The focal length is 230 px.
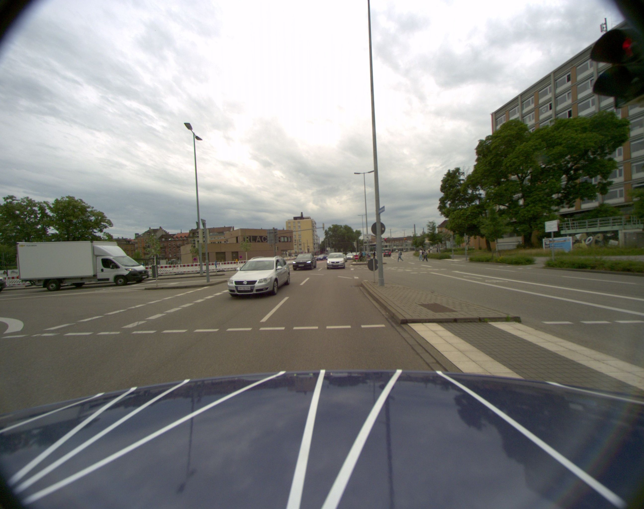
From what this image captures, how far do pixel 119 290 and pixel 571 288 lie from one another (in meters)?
24.0

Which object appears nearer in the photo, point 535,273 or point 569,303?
point 569,303

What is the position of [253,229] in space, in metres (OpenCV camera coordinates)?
(-14.66, -5.80, 47.66)

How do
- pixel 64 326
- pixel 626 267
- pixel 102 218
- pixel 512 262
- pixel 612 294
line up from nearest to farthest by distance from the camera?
pixel 64 326, pixel 612 294, pixel 626 267, pixel 512 262, pixel 102 218

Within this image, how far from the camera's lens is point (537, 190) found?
30185 millimetres

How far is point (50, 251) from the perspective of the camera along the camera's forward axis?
14.9m

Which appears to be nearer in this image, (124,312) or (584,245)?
(124,312)

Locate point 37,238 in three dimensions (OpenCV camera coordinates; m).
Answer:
(-72.09, -4.66, 57.13)

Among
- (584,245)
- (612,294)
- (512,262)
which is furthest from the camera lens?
(584,245)

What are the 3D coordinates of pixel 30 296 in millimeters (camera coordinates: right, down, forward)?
(-18490, 2483, 14308)

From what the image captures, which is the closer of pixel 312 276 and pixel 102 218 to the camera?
pixel 312 276

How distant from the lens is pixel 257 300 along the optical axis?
27.9ft

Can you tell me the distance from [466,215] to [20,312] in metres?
45.5

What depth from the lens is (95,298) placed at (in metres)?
11.8

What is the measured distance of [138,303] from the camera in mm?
9266

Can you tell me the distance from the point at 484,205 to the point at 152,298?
42.4 m

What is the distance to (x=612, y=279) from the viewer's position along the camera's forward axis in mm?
11557

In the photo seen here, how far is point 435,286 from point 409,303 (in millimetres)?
4919

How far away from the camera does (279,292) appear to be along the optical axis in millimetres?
10041

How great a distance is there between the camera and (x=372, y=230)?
9.63 meters

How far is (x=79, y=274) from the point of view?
15.2 metres

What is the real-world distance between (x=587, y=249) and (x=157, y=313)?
34797 mm

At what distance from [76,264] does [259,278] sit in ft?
51.4
